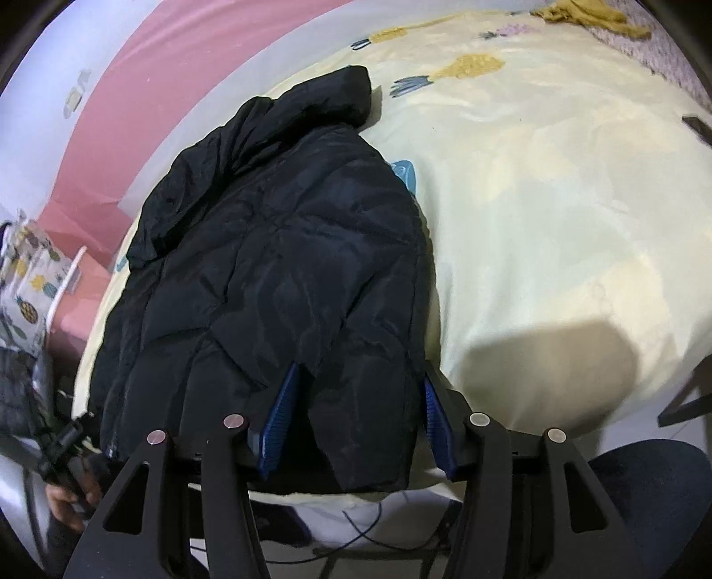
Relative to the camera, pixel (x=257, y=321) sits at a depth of 0.14 m.
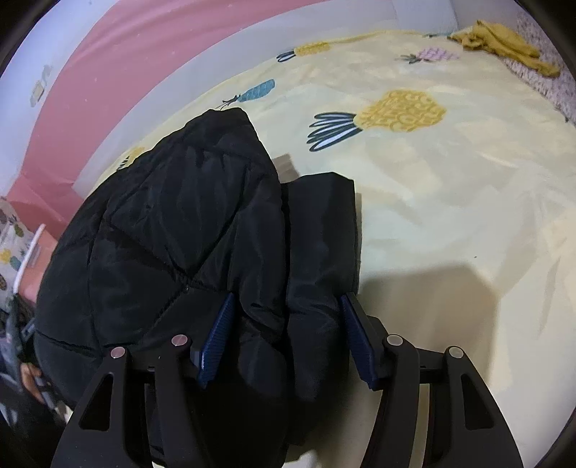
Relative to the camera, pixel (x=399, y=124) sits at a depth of 0.20 m.
